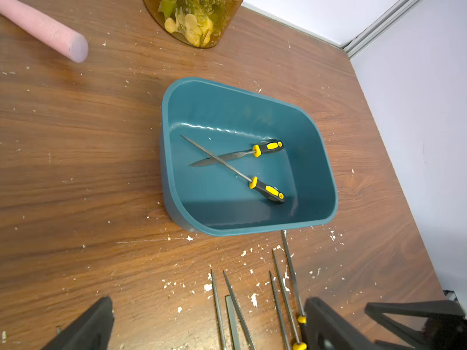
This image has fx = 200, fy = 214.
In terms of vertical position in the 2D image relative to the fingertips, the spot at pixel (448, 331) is further down.
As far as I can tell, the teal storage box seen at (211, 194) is 262 millimeters from the camera.
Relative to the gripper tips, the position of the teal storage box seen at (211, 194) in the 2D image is higher.
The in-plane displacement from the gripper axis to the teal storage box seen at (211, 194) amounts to 7 millimeters to the right and 35 millimeters down.
